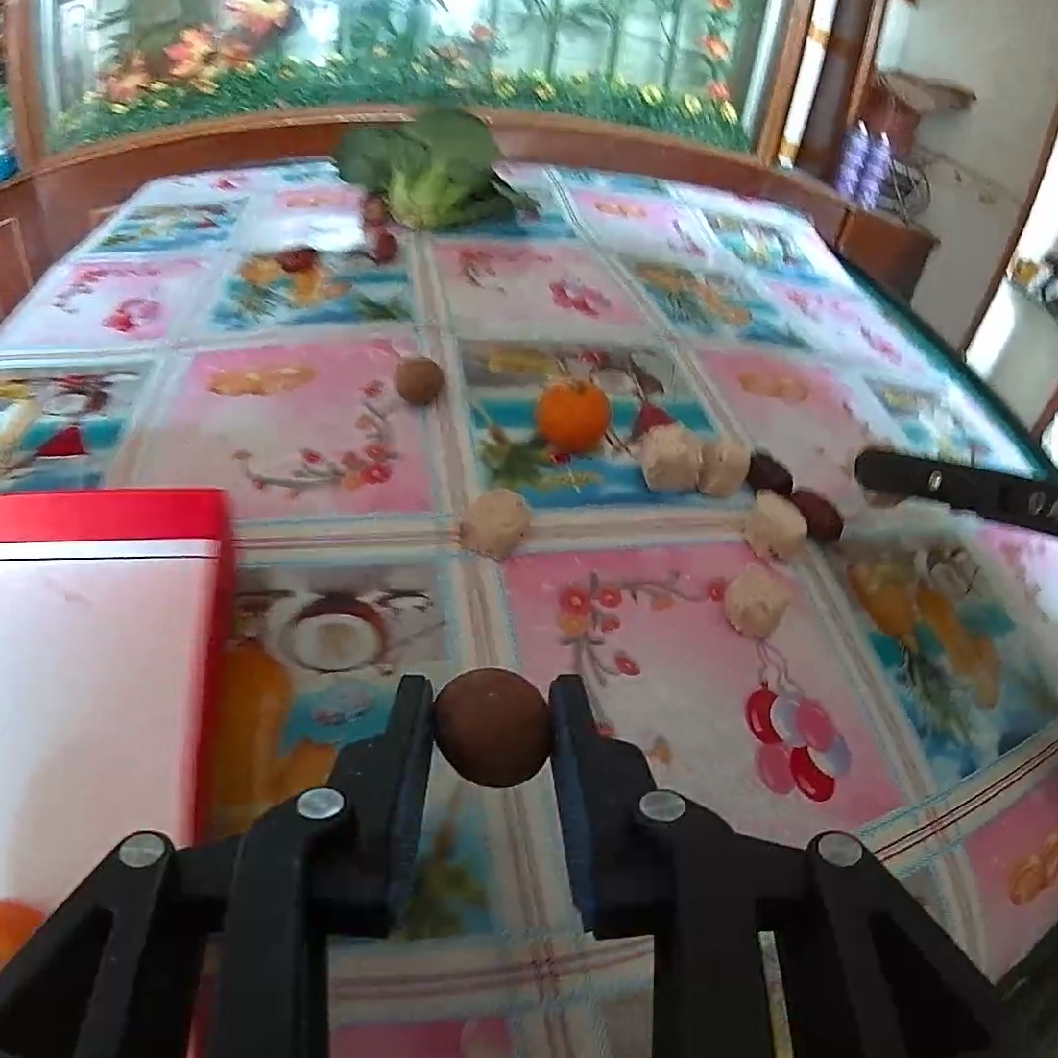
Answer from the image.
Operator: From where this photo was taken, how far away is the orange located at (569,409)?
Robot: Somewhere near 9 inches.
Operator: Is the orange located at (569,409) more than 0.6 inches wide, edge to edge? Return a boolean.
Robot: true
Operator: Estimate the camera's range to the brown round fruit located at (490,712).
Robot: Approximately 4 inches.
